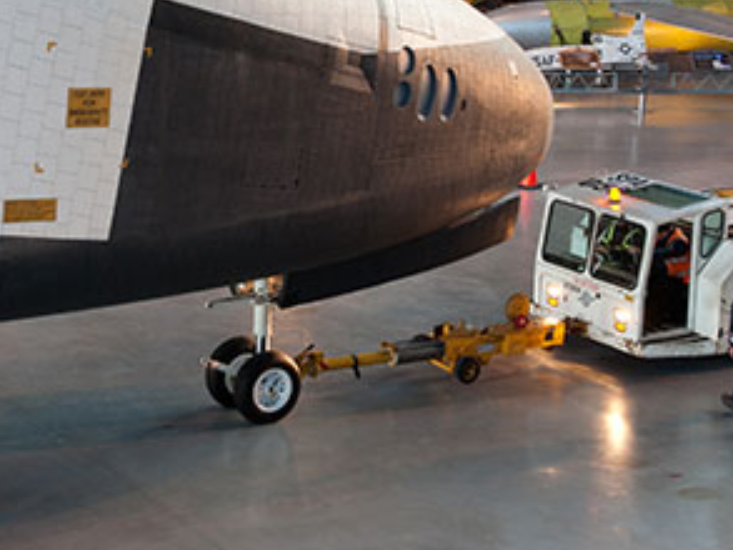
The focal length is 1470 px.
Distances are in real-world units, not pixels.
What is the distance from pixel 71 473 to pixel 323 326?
415 cm

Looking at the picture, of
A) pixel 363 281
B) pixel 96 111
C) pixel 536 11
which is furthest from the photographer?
pixel 536 11

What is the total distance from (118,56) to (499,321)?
6876 millimetres

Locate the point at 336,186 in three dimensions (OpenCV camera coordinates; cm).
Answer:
(-18, -52, 857)

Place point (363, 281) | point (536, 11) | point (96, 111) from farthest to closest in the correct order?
point (536, 11) → point (363, 281) → point (96, 111)

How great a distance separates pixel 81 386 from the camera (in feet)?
35.8

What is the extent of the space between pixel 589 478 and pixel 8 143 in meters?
4.56

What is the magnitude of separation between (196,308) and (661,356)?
4.01m

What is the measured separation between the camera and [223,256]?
826 cm

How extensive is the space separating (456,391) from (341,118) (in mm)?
3516

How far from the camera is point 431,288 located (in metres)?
14.4

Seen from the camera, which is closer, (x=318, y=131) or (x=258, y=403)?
(x=318, y=131)

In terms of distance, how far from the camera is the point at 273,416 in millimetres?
10262

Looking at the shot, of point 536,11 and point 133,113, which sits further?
point 536,11

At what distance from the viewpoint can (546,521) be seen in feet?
29.1

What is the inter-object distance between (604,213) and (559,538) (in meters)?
4.13

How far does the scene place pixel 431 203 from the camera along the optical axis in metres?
9.23

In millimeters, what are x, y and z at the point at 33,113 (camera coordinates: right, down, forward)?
(-1595, -771, 6928)

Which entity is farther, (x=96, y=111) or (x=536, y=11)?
(x=536, y=11)

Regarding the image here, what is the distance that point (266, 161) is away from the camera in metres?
8.12

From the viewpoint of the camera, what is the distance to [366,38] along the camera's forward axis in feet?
27.7

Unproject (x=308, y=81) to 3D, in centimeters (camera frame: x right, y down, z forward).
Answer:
(-32, -108, 815)

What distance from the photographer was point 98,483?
905 cm
